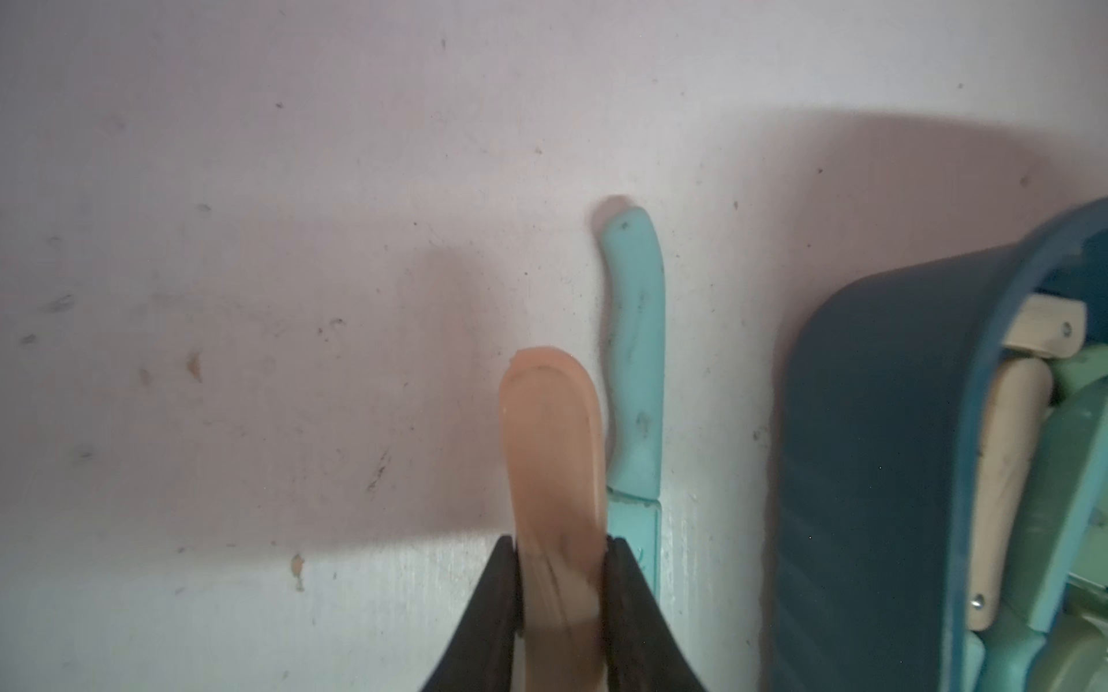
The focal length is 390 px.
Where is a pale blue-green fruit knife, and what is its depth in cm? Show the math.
Pixel: (629, 239)
Endpoints: (611, 403), (662, 402)
Size in the image = √((662 − 611)² + (403 − 402)²) = 51 px
Real size ≈ 1.6 cm
Depth = focal length × real size ÷ size in the image = 390 × 1.6 ÷ 51 = 12.2 cm
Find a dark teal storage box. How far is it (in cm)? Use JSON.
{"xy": [894, 356], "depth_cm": 9.4}
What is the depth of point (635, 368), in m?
0.120
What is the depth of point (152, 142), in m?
0.105
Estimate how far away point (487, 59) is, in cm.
11.9
